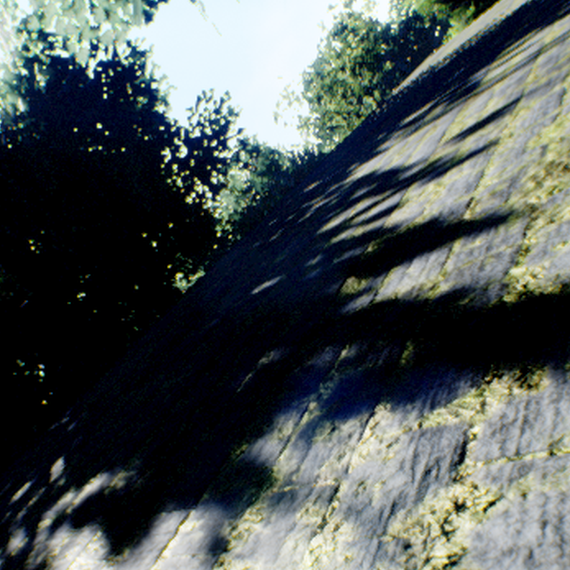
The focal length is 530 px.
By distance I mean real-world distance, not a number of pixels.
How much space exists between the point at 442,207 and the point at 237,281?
3.26m

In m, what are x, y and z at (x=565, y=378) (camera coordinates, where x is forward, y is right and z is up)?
(1.06, 0.60, -0.20)

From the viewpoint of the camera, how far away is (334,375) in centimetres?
190

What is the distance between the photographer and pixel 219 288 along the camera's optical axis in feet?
20.6

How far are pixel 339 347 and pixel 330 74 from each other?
61.6 meters

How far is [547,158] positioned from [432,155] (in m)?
1.87

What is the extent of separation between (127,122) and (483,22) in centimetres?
1241

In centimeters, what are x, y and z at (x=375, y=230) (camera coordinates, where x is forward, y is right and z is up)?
(333, 58, 33)

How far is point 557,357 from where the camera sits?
114cm

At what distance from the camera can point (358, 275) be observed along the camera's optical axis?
2.76 m

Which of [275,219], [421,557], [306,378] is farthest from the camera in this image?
[275,219]

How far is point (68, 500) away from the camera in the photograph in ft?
9.87

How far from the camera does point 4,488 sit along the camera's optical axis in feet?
16.2

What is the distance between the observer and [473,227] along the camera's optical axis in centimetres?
218

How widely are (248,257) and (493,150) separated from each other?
13.8ft

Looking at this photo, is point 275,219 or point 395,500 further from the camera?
point 275,219

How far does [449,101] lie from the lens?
19.8 feet

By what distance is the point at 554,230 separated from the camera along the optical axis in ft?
5.45

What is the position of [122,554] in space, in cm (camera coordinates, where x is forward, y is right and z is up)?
(186, -59, -98)

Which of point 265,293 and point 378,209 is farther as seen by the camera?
point 265,293

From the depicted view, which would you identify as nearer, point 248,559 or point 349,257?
point 248,559

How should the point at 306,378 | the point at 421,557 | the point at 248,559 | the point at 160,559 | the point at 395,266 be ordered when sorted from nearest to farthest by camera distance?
1. the point at 421,557
2. the point at 248,559
3. the point at 160,559
4. the point at 306,378
5. the point at 395,266

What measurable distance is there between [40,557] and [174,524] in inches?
46.1
